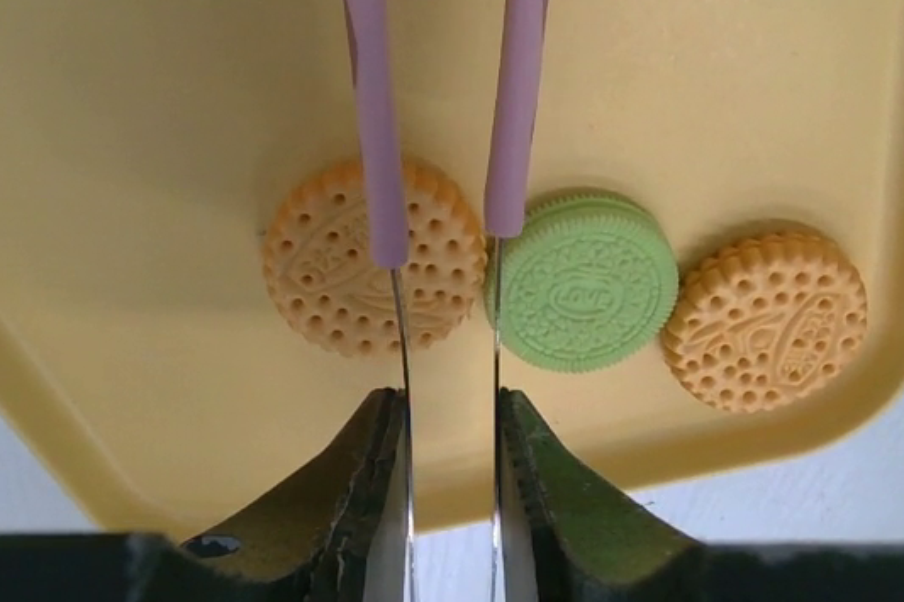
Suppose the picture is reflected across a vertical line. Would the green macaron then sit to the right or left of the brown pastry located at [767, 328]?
right

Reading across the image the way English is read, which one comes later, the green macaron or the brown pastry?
the brown pastry

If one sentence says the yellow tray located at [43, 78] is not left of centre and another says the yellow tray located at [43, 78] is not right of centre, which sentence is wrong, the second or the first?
the first

